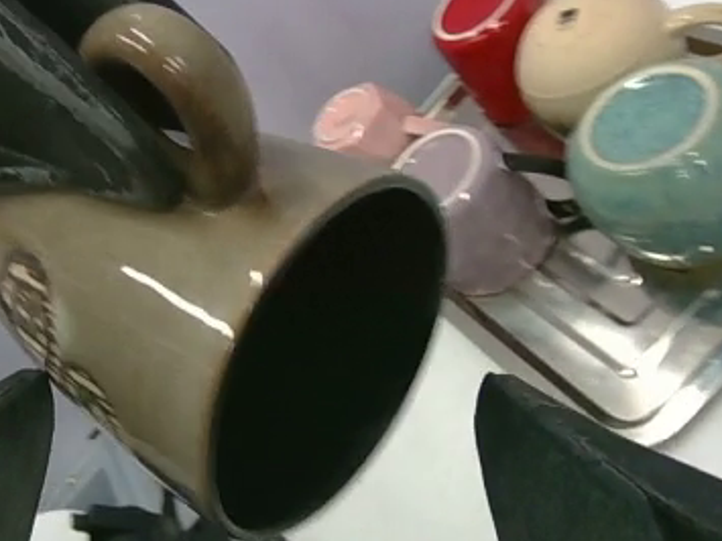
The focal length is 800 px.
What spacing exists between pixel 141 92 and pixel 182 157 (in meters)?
0.011

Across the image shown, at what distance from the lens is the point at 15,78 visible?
11.2cm

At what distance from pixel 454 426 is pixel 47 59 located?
1.463 ft

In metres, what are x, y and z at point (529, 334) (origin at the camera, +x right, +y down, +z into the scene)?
(0.106, 0.041, 0.522)

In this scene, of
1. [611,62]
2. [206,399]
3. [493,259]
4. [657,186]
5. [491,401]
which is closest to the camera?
[206,399]

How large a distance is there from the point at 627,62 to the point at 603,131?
62 millimetres

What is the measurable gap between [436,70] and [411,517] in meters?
0.424

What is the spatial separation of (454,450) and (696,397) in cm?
14.8

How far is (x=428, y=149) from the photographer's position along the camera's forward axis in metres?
0.538

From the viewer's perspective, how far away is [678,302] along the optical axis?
47.4 centimetres

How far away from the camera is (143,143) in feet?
0.361

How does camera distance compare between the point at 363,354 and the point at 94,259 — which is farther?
the point at 363,354

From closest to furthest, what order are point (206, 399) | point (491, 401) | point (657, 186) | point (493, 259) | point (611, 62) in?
point (206, 399) → point (491, 401) → point (657, 186) → point (611, 62) → point (493, 259)

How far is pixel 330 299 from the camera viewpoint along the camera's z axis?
160 mm

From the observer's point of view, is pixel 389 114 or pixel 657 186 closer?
pixel 657 186

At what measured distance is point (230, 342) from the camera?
0.346 ft

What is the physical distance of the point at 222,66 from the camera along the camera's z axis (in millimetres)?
106

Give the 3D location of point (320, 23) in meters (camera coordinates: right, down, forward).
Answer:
(-0.035, -0.208, 0.679)

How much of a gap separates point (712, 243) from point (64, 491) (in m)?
0.598

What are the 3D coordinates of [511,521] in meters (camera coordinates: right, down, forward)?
(0.025, 0.041, 0.134)

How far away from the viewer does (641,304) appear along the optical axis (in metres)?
0.488

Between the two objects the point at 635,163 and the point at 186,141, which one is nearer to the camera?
the point at 186,141

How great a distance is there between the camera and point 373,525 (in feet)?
1.694
